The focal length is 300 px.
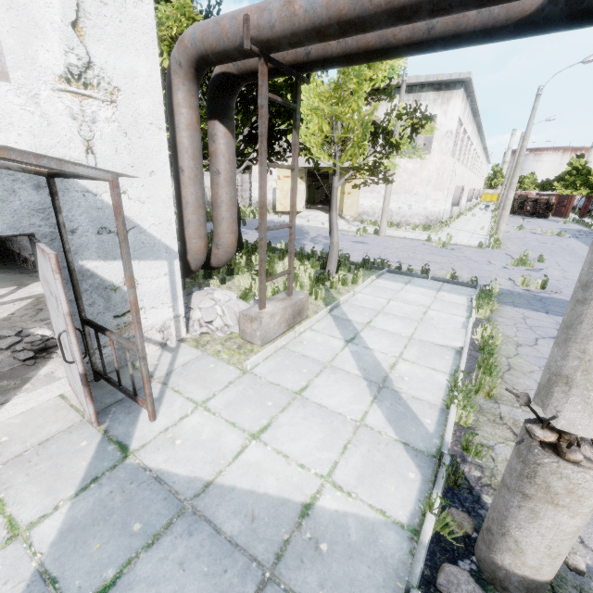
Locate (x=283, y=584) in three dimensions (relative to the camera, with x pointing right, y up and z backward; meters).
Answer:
(-0.10, -2.31, -2.38)

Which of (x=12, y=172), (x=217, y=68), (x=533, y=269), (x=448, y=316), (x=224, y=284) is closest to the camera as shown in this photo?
(x=12, y=172)

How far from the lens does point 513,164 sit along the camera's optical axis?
31969mm

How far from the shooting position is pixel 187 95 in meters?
5.36

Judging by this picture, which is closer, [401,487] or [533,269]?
[401,487]

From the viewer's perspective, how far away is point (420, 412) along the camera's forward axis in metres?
4.27

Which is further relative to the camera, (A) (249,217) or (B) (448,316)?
(A) (249,217)

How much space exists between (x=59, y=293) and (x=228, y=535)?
113 inches

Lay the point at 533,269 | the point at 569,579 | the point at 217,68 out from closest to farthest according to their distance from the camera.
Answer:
the point at 569,579 → the point at 217,68 → the point at 533,269

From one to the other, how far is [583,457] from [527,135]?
2342 cm

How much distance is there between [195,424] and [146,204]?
344 cm

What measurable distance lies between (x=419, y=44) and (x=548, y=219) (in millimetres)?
47722

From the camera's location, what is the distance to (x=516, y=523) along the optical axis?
2.20m

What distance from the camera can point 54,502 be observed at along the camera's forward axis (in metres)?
2.89

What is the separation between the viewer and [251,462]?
11.1 ft

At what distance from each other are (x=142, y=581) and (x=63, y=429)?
7.40 feet

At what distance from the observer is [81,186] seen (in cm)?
394

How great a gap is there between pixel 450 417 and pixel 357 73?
24.6 feet

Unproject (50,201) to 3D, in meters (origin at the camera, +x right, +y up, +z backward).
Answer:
(-3.07, 1.19, -3.71)

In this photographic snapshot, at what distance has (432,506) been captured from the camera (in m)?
2.79

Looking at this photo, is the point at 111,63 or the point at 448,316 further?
the point at 448,316

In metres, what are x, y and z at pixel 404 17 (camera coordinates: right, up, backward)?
(1.23, 3.18, -3.37)

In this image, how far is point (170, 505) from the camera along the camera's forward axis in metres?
2.92
